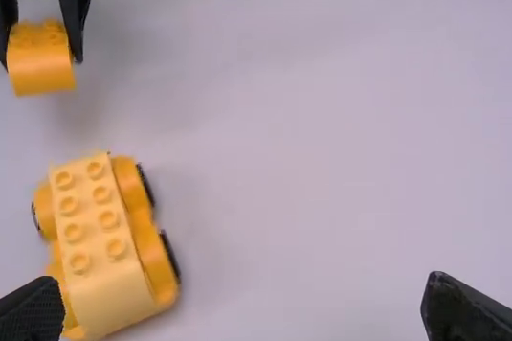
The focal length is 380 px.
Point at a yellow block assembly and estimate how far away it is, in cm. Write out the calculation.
Pixel: (38, 56)
Edges: (7, 61), (70, 53)
Size in the image = sqrt((70 - 7)^2 + (61 - 53)^2) = 64 px
True size ≈ 3.2 cm
Depth = focal length * true size / size in the image = 380 * 3.2 / 64 = 19.0 cm
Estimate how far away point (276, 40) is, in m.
0.326
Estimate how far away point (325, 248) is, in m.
0.209
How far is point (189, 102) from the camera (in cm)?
28.1
